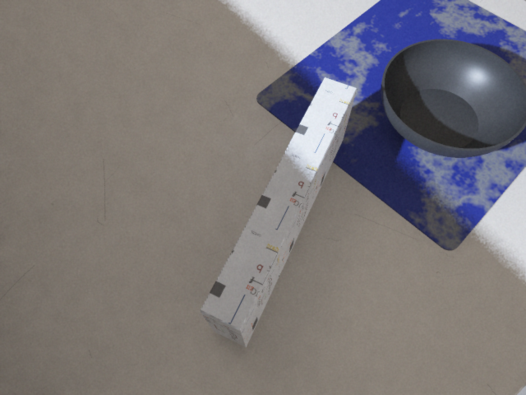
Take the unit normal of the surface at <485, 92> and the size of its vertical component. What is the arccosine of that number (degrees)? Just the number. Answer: 47
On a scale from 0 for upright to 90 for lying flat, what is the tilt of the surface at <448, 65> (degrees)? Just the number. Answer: 36
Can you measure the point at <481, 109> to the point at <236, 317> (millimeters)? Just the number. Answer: 348
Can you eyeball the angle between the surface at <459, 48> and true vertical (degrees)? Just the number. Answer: 9
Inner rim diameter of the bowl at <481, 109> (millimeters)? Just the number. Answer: 138
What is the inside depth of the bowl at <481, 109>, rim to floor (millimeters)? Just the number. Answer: 43
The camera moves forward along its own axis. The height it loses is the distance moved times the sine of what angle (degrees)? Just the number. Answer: 62
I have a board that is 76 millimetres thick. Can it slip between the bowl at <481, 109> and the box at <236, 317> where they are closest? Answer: Nope
